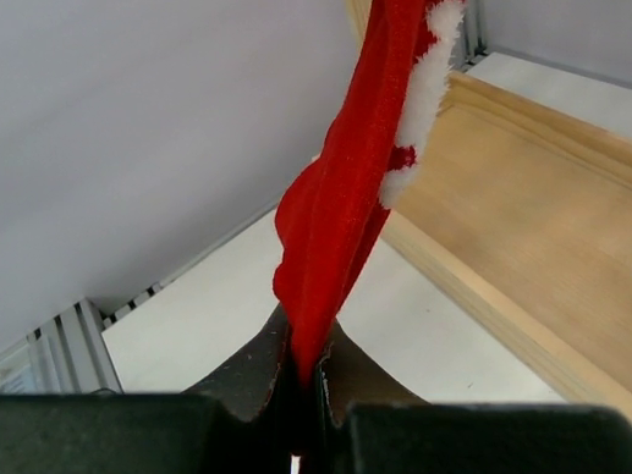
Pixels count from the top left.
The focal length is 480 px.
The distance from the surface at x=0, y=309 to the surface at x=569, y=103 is 30 inches.
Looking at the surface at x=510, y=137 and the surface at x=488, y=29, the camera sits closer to the surface at x=510, y=137.
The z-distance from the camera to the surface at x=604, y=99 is 24 inches.
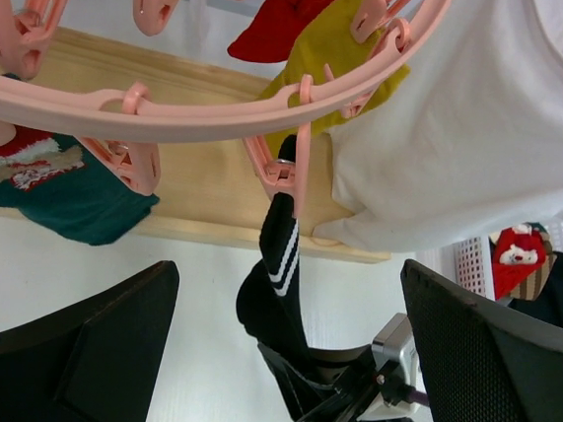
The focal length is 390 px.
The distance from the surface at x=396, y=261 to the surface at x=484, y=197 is 11 inches.
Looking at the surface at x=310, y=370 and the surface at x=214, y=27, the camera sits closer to the surface at x=310, y=370.
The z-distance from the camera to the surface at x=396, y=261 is 24 inches.
